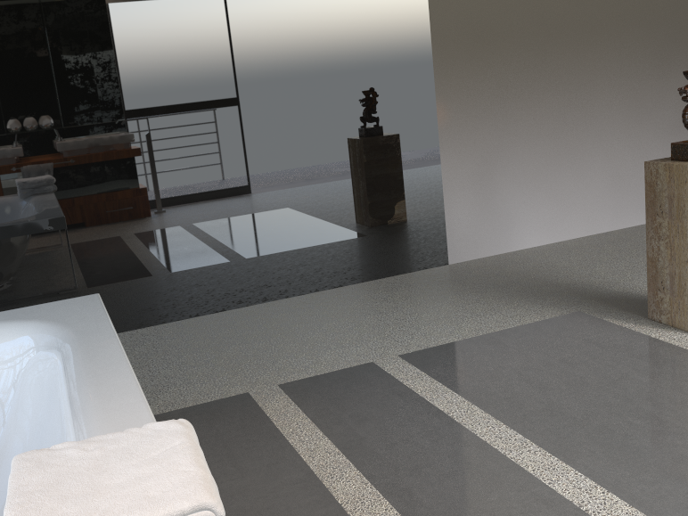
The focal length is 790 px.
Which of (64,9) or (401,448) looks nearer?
(401,448)

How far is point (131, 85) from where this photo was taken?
3.94 m

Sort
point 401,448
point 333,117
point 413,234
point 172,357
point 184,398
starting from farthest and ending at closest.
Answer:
point 413,234
point 333,117
point 172,357
point 184,398
point 401,448

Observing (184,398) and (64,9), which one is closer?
(184,398)

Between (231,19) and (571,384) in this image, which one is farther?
(231,19)

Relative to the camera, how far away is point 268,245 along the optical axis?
14.3ft

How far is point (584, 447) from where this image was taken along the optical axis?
8.02 feet

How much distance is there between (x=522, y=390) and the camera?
2.90 m

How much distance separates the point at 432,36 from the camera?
452 cm

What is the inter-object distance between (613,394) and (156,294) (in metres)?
2.39

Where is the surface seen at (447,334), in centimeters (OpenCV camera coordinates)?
(47, 35, 358)

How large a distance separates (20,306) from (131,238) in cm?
64

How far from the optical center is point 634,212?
5298 mm

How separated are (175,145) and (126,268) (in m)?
0.69

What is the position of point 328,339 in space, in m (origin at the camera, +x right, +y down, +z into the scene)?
(-0.07, 0.38, 3.68)

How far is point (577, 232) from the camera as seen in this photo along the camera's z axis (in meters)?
5.15

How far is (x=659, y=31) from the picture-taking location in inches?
202

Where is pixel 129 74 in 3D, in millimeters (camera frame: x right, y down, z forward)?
(-1076, -921, 3929)

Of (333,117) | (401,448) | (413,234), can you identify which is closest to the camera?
(401,448)

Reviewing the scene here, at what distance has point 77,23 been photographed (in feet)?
12.4

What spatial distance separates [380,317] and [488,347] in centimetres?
71

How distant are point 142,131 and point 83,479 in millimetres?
3031

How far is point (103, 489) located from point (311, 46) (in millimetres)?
3434
